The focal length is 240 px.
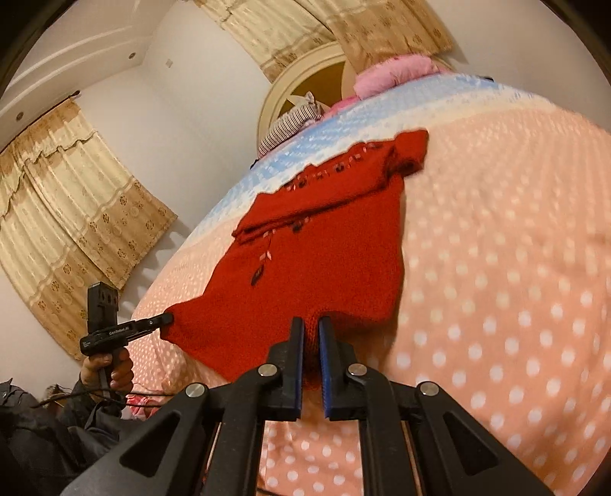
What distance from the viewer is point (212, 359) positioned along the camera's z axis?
247mm

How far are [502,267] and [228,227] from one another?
670mm

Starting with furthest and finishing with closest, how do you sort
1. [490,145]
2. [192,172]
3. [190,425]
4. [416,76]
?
[192,172]
[416,76]
[490,145]
[190,425]

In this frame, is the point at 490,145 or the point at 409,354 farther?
the point at 490,145

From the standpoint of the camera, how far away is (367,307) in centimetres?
17.4

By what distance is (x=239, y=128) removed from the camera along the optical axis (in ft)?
6.751

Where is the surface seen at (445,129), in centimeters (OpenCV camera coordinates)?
(24.6, -23.9, 31.4)

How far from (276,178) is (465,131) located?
59.7 cm

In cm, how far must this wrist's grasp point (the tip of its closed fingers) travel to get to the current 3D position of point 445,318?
9.1

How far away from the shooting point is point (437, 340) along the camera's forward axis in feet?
0.427

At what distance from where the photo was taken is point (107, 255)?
1.339 meters

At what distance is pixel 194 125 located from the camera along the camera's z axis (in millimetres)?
2146

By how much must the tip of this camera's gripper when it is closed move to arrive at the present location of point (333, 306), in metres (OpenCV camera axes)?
(0.021, 0.000, 0.065)

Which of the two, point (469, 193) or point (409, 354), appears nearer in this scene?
point (409, 354)

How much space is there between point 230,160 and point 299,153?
1.873 meters

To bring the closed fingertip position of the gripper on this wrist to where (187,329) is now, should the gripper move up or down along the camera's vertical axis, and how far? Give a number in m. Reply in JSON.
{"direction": "down", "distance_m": 0.060}

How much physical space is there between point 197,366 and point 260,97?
2241 millimetres

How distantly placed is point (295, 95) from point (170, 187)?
1.432 m

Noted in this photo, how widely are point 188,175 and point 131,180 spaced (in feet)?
2.068

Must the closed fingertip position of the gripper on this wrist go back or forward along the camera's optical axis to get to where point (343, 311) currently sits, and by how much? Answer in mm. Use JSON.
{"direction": "forward", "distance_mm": 54}

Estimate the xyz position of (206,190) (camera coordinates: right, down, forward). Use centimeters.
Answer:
(-105.6, -76.1, 222.2)

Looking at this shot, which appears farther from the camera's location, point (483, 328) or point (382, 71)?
point (382, 71)

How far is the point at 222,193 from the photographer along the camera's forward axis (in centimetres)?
236.2

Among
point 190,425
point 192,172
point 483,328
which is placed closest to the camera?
point 190,425

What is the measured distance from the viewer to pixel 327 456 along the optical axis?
0.131 meters

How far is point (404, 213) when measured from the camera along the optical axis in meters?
0.219

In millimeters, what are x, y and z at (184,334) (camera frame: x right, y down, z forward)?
(-181, 105, 301)
